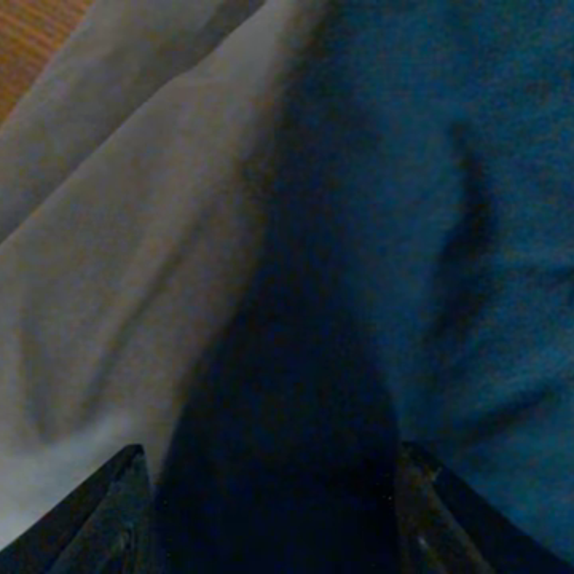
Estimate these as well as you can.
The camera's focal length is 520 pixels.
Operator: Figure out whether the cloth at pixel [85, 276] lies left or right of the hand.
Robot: The cloth at pixel [85, 276]? left.
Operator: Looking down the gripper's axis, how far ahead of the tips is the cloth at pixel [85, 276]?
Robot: Around 4.4 centimetres to go.
